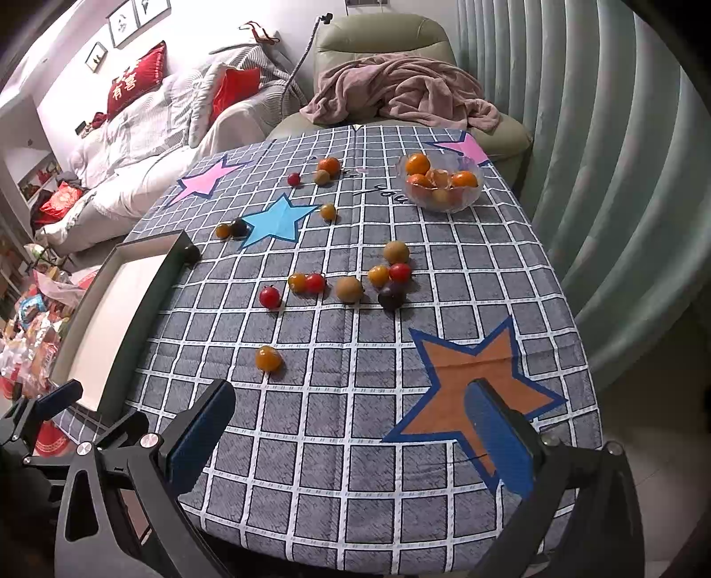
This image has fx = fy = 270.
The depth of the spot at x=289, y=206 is 39 cm.
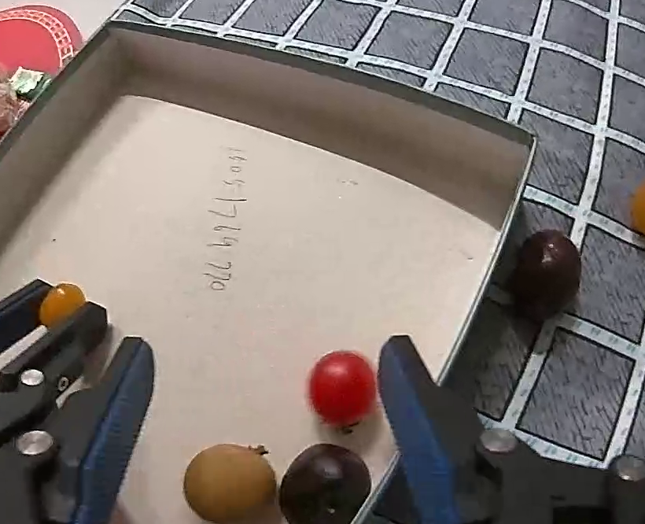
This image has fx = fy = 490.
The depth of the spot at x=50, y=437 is 7 cm.
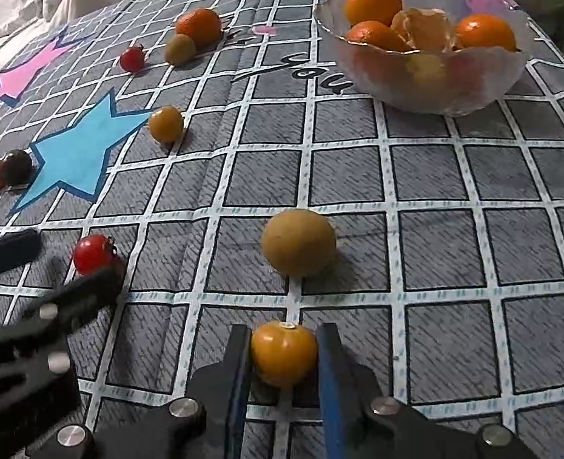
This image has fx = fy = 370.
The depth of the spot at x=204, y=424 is 7 cm.
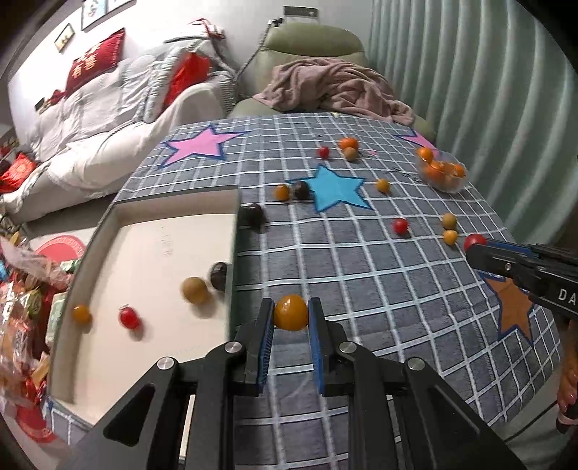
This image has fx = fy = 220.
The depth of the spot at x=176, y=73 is 75 cm.
